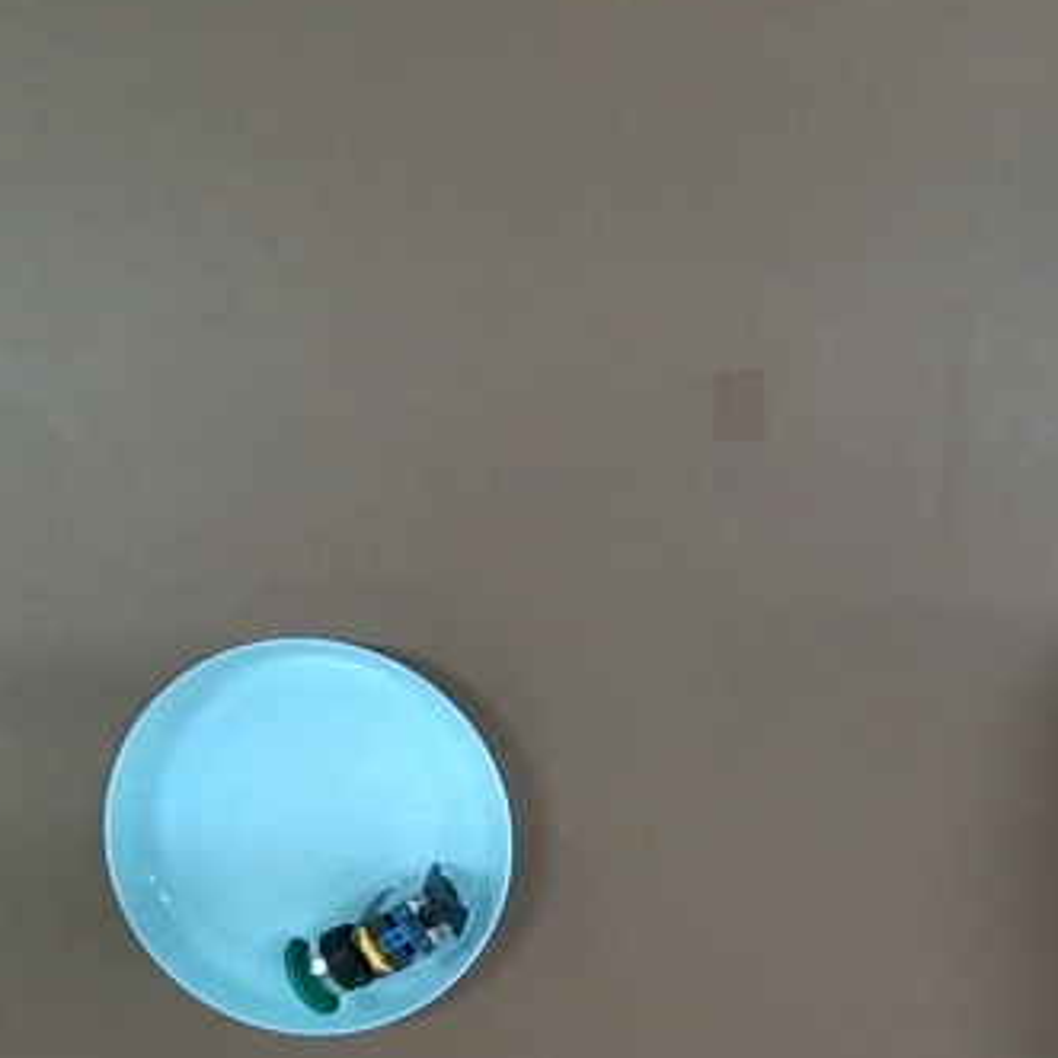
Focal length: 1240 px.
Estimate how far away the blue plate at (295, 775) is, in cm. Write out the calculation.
Physical size ≈ 18.1 cm
Opposite edges: (107, 837), (513, 837)
Size in pixels = 513 − 107 = 406 px
Depth = focal length × physical size ÷ size in pixels = 1240 × 18.1 ÷ 406 = 55.3 cm
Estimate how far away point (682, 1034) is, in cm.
58.7
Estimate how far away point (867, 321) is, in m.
0.535
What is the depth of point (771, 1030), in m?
0.587
